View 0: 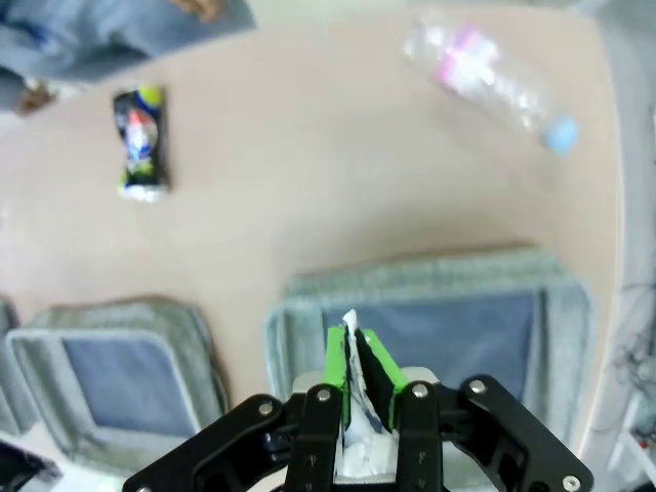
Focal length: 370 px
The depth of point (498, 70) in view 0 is 0.26 m.
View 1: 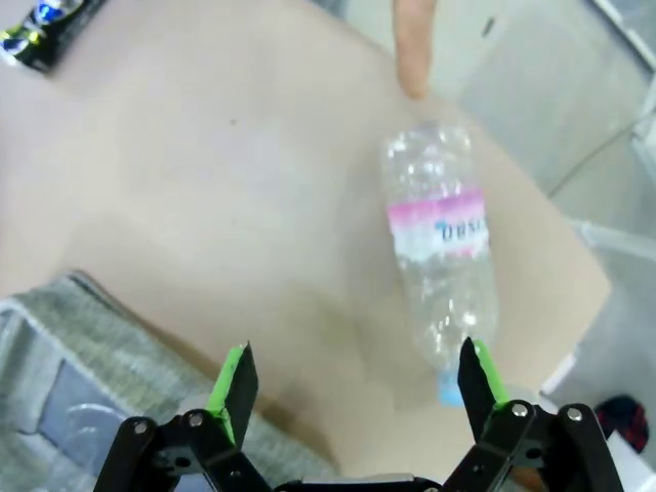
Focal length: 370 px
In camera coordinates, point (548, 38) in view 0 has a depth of 0.28 m.
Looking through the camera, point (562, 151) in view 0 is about 0.27 m away.
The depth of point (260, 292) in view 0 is 0.38 m.
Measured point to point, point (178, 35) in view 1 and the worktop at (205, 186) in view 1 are 0.11 m apart.
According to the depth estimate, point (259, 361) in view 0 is 0.39 m from the camera.
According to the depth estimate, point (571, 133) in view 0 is 0.26 m from the camera.
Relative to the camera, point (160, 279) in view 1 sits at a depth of 0.24 m.
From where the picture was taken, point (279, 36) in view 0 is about 0.32 m away.
